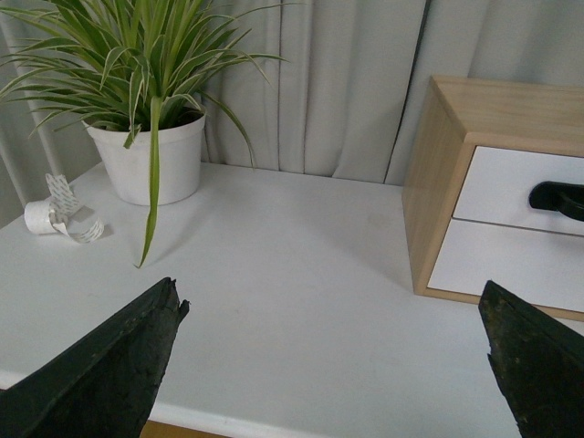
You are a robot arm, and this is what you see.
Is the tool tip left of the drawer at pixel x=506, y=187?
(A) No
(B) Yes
(B)
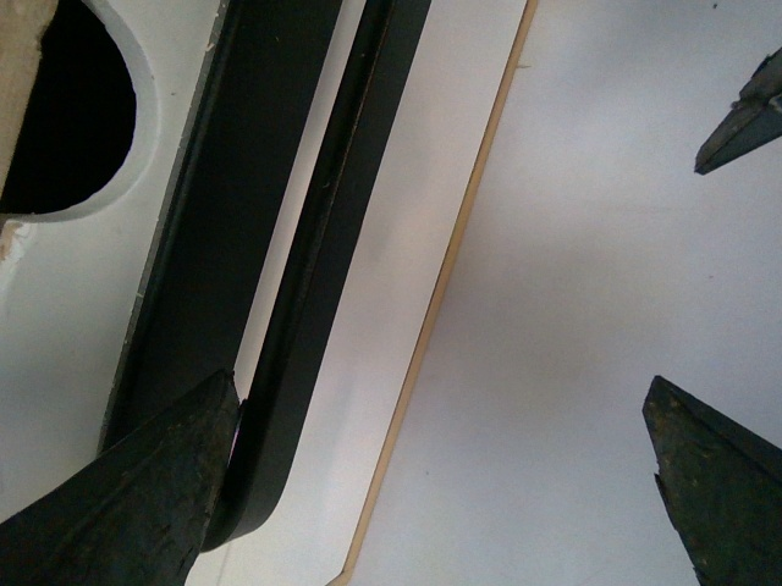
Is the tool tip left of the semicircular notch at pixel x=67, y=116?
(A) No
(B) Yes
(A)
